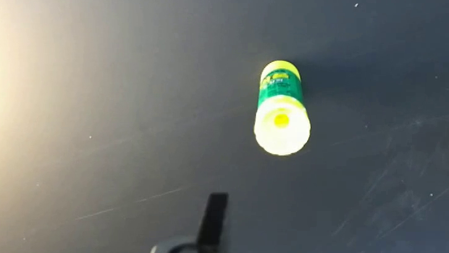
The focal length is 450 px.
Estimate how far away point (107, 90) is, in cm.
36.3
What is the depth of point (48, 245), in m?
0.42
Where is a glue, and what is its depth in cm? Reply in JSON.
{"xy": [282, 126], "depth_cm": 25.5}
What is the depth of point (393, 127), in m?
0.37
